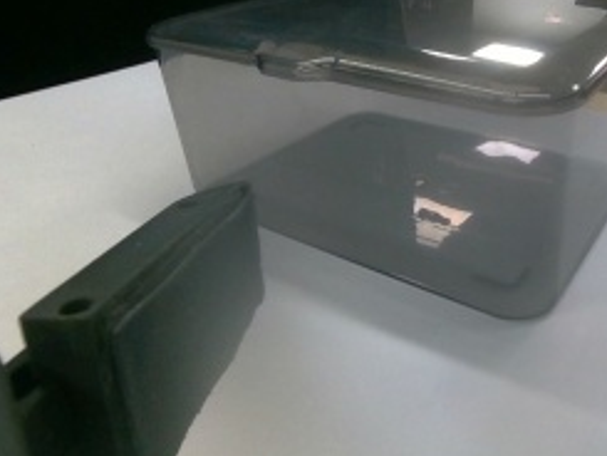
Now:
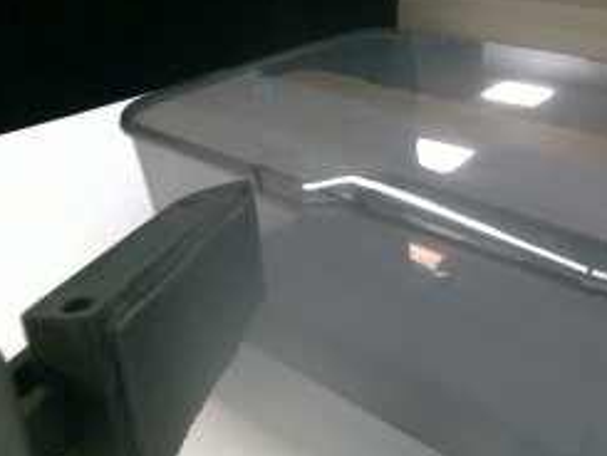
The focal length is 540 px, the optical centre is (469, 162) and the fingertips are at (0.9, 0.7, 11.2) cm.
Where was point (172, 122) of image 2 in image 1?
[186, 31]
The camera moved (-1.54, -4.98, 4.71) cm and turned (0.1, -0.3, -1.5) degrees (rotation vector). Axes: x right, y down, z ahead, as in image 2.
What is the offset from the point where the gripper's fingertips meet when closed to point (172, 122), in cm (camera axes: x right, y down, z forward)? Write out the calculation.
Same point in image 1: (186, 31)
Lens distortion: small
With the camera's turn undone = (186, 31) rotated by (-0.1, 0.3, 1.5) degrees = (193, 25)
Parallax in y = 25 - 122 = -97 px
Pixels from centre = 25 - 162 = -137 px
Depth = (focal length × move down - pixels from centre × move ahead) / parallax = (540 × (-4.98) - (-137) × 4.71) / (-97) = (-2689.2 - (-645.27)) / (-97) = -2043.93 / (-97) = 21.1 cm
Right of the camera ≈ -11.8 cm
Down from the camera ≈ -1.6 cm
Offset = (right, down, depth) - fingertips = (-11.8, -1.6, 21.1) - (0.9, 0.7, 11.2) = (-12.7, -2.3, 9.9) cm
Between the fingers? no
